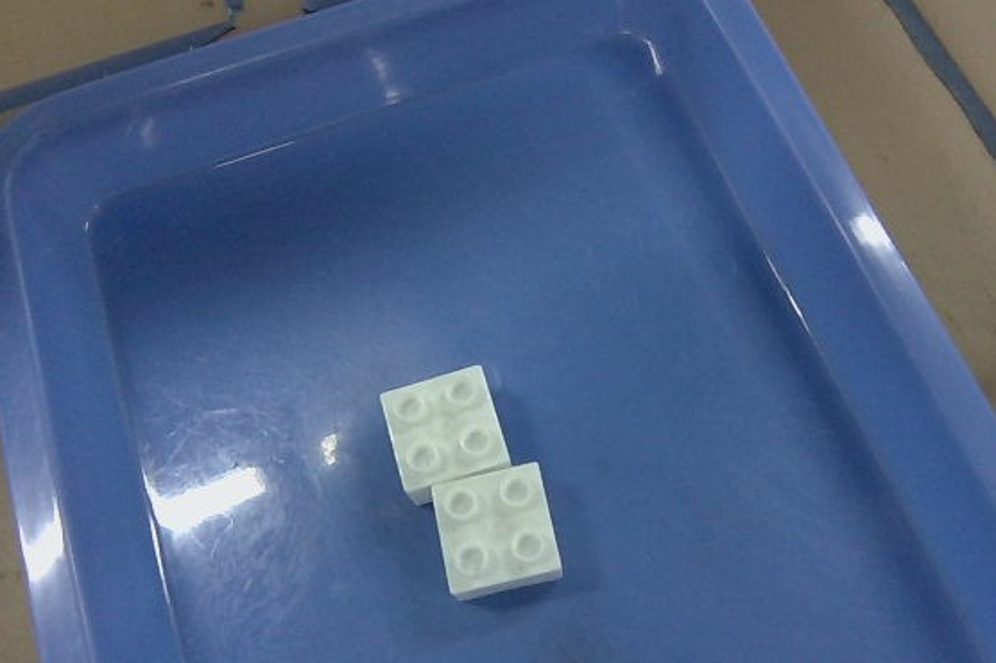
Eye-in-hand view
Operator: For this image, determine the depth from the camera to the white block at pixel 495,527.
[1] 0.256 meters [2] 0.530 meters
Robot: [1]
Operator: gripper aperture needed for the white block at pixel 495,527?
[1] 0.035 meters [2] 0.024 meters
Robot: [1]
